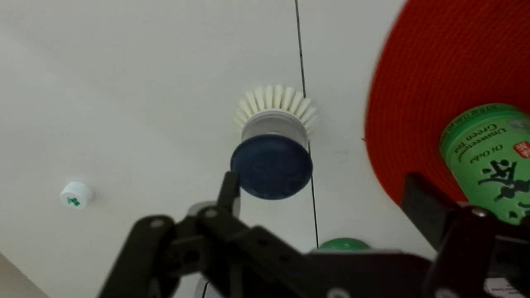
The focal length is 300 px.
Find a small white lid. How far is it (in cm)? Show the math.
Pixel: (76, 195)
Endpoints: (65, 187), (87, 204)
Size in pixels = √((87 - 65)² + (204 - 187)²) = 28 px
Actual size ≈ 3.0 cm
Depth = focal length × actual size / size in pixels = 300 × 3.0 / 28 = 32.1 cm
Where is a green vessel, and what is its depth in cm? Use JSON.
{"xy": [485, 140], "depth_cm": 21.4}
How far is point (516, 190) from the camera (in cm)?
18.3
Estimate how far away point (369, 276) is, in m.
0.086
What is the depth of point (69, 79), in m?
0.264
